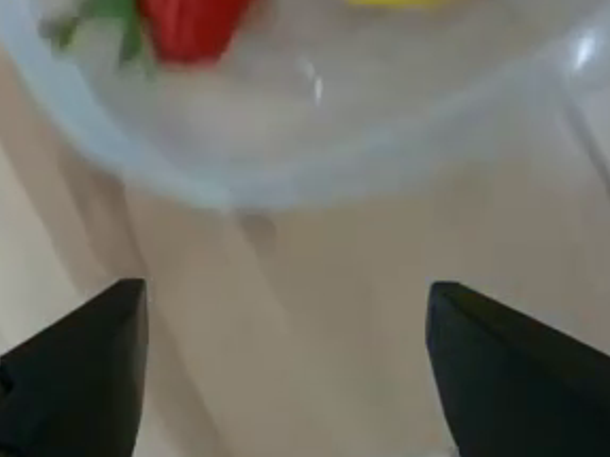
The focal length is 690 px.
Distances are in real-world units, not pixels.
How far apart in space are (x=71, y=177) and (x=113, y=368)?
15.7 centimetres

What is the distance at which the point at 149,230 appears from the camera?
224 millimetres

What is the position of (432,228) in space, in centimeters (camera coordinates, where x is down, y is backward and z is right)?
(0.0, -20.5, 3.6)

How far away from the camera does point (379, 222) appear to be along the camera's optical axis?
0.21 m

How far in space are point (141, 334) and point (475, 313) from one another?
46mm

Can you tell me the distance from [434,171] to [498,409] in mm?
122

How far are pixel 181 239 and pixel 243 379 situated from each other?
0.05 m

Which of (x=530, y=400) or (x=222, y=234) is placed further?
(x=222, y=234)

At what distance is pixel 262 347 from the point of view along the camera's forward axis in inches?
8.68

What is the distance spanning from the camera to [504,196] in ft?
0.66

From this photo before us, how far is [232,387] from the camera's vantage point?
224mm

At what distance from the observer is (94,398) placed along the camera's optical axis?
0.08 m

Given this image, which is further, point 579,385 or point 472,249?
point 472,249

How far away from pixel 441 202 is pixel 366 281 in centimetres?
3.2

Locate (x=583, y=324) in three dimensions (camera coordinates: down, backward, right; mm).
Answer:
(26, -199, 75)

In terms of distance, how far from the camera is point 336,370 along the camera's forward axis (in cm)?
21.6

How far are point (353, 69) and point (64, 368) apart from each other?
14.9 cm

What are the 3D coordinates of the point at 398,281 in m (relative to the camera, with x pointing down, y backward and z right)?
(0.015, -0.208, 0.027)

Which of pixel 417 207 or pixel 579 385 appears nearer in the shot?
pixel 579 385

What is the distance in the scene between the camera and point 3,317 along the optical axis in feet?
0.78

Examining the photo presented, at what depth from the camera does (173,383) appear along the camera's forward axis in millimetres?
229
